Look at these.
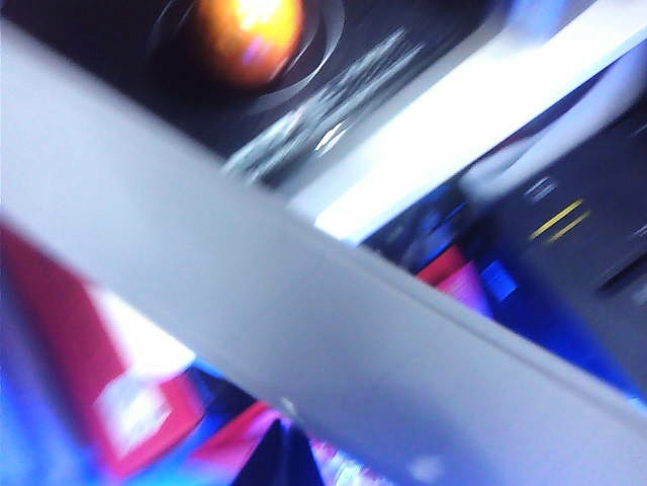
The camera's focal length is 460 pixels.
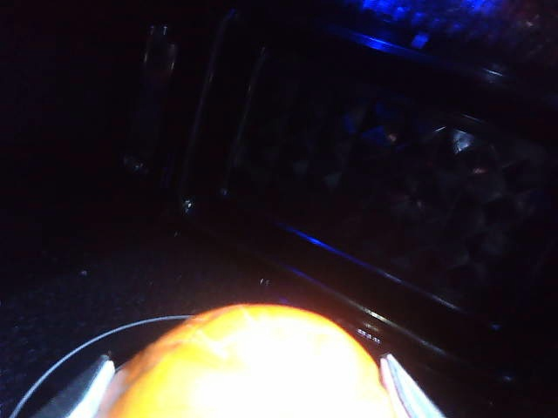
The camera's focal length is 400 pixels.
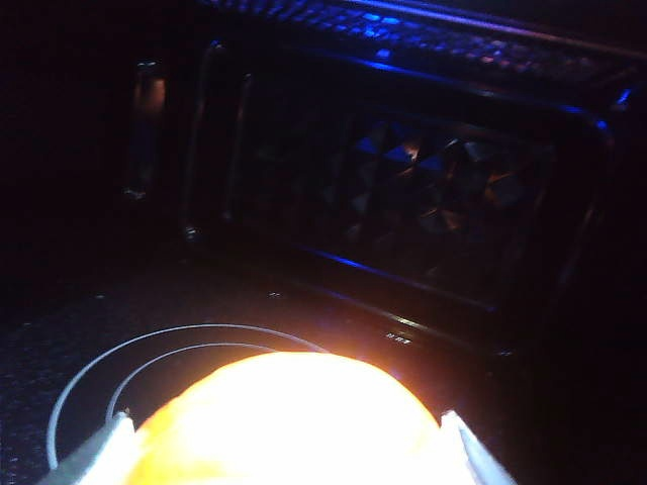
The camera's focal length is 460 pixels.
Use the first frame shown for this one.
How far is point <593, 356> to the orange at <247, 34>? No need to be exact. About 54 cm, straight-line.
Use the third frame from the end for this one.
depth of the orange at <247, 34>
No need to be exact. Roughly 34 cm.
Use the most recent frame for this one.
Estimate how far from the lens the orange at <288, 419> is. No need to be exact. Approximately 9 cm.
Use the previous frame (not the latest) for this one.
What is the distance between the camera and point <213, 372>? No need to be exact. Looks like 9 cm.
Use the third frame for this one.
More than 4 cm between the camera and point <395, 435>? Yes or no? yes
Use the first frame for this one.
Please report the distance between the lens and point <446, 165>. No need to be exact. It's roughly 41 cm from the lens.
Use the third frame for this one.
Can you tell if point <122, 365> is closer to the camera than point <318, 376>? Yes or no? no
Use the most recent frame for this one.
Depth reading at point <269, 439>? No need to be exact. Looks like 8 cm.
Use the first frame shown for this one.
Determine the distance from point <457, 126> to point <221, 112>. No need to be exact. I get 21 cm.
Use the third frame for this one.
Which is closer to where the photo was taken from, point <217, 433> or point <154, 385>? Pretty sure it's point <217, 433>.
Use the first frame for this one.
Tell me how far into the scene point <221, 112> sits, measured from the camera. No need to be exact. It's about 37 cm away.
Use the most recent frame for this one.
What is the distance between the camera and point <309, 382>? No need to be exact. Looks like 10 cm.
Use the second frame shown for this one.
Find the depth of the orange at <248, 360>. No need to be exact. Roughly 9 cm.
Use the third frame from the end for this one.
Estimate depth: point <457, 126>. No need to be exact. It's roughly 42 cm from the lens.
